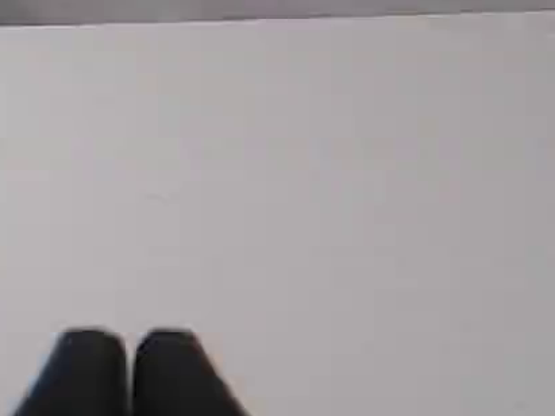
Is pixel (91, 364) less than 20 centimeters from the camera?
yes

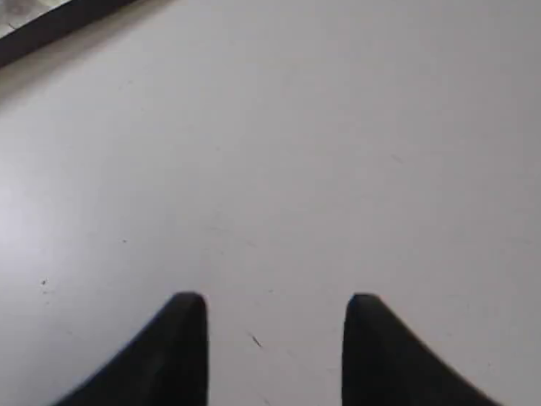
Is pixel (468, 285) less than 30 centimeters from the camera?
no

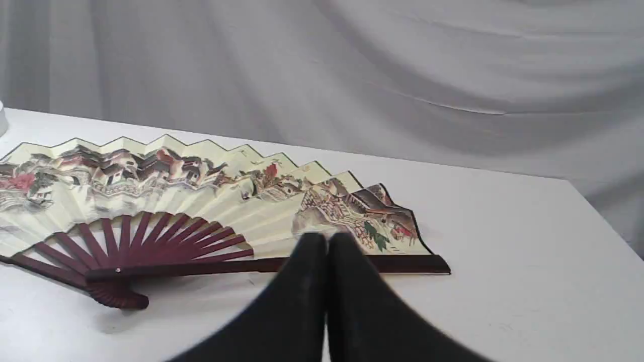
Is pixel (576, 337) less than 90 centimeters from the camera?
yes

